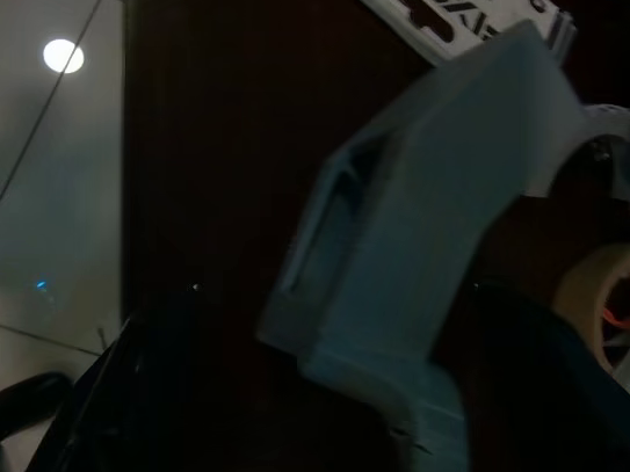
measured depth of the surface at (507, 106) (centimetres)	10.3
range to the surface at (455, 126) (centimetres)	9.8
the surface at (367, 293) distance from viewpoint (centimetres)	9.7
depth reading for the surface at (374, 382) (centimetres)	9.4
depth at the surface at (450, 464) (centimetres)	9.2
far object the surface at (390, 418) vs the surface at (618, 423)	surface at (390, 418)
